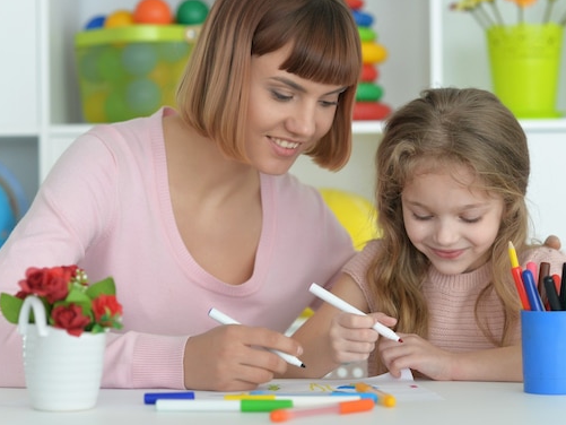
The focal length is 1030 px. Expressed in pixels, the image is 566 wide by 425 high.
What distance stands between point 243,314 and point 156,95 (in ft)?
3.10

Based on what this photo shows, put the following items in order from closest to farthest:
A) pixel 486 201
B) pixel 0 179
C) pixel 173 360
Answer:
pixel 173 360, pixel 486 201, pixel 0 179

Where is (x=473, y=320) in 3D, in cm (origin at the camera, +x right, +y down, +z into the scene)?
(29, 16, 154)

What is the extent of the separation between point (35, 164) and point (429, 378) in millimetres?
1683

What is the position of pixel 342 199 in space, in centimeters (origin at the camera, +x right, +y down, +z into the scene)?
(14, -3, 242)

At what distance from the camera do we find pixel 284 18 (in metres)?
1.46

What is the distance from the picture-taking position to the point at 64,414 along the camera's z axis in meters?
1.03

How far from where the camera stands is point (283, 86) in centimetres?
148

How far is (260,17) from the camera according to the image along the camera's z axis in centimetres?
147

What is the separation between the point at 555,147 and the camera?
2464mm

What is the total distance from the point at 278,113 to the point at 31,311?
0.57 m

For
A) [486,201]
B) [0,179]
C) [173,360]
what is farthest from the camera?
[0,179]

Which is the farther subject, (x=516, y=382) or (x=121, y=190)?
(x=121, y=190)

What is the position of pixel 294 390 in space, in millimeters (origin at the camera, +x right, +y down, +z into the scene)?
(13, 199, 1156)

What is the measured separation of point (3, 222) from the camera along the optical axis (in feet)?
8.13

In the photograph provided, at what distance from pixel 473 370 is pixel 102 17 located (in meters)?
1.64

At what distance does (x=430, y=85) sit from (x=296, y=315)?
960 millimetres

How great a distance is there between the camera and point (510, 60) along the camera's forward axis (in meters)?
2.49

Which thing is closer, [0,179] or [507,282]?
[507,282]

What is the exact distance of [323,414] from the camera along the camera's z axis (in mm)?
1008

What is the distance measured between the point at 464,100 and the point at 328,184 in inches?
46.7

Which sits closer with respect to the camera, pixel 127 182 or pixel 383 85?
pixel 127 182

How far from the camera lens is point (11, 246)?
1340 mm
